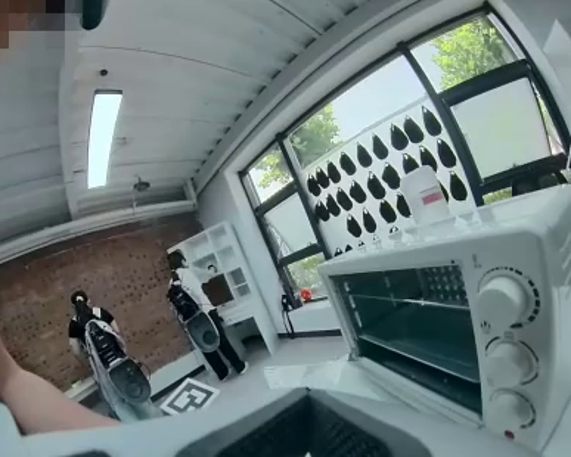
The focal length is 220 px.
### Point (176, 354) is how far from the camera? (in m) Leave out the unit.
2.941

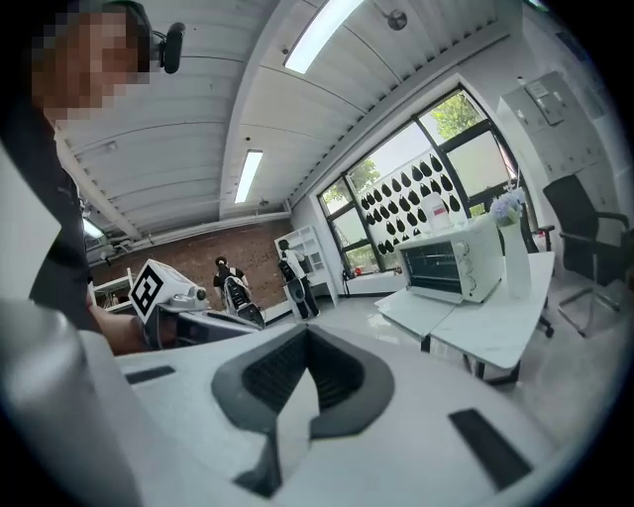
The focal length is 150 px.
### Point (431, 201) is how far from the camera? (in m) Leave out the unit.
1.458

